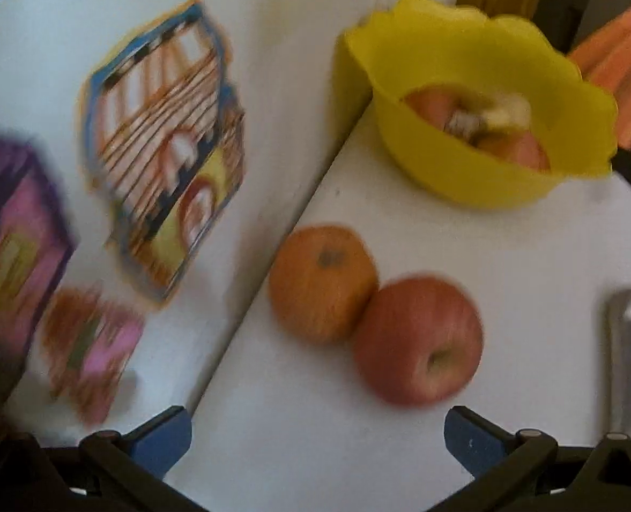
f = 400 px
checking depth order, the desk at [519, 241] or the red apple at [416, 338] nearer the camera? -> The red apple
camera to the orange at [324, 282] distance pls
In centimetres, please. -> Around 20.5 centimetres
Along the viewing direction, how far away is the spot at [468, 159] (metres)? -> Around 0.229 metres
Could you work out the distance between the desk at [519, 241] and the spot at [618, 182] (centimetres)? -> Around 20.8 centimetres
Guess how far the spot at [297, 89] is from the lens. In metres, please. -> Around 0.221 metres
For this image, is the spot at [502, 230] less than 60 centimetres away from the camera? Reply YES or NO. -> YES
